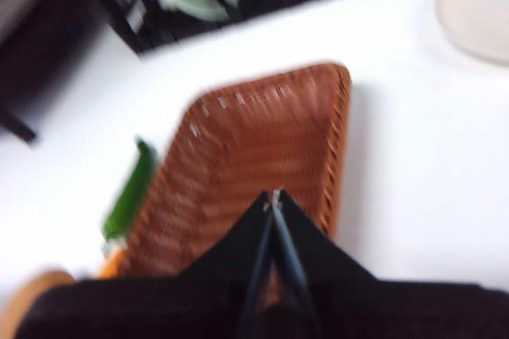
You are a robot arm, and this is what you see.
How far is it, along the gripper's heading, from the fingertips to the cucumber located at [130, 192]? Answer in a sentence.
Measured along the approach axis, the fingertips are short of the cucumber located at [130, 192] by 29.8 cm.
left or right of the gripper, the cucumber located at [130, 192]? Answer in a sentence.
Relative to the end effector, the cucumber located at [130, 192] falls on the left.
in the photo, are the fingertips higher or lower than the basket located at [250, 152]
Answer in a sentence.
In the photo, the fingertips appear lower than the basket located at [250, 152].
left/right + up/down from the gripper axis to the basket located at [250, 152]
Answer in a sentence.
Move the gripper 2.6 cm to the left and 12.3 cm down.
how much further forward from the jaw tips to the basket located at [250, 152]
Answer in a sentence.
Counting only the direction the gripper points, the basket located at [250, 152] is ahead of the jaw tips by 29.7 cm.
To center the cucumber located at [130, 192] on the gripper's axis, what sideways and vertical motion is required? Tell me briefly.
Shift 16.7 cm to the left and 17.4 cm down.
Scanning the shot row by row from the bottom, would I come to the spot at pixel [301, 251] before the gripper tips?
Yes.
